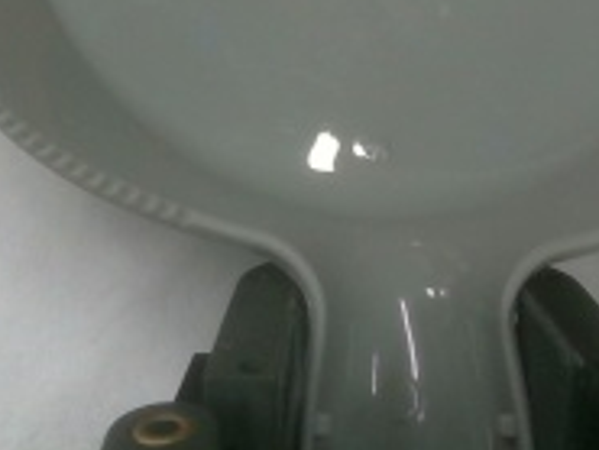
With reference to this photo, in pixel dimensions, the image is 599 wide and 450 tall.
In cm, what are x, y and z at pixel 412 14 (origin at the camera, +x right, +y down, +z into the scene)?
(2.3, -4.2, 14.3)

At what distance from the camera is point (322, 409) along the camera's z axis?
0.281ft

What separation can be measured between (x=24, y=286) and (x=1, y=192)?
2.0cm

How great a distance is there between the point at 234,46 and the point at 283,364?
79 mm

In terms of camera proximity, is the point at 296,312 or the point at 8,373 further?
the point at 8,373

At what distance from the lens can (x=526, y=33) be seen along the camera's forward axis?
14.2cm

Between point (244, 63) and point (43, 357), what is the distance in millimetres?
65

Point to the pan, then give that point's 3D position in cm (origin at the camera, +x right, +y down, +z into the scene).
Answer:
(377,50), at (1.5, -3.4, 13.9)

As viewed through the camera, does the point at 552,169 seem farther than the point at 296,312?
Yes

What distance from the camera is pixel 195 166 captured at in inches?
4.67

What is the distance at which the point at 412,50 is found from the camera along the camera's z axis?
0.458 ft

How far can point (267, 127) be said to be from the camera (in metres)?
0.13

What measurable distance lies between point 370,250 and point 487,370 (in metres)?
0.02

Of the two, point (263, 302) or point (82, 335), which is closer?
point (263, 302)

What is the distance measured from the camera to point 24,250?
0.13 metres

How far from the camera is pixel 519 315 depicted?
87mm

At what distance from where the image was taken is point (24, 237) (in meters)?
0.13

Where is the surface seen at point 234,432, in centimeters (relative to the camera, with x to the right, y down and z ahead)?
(-0.7, 2.2, 7.3)
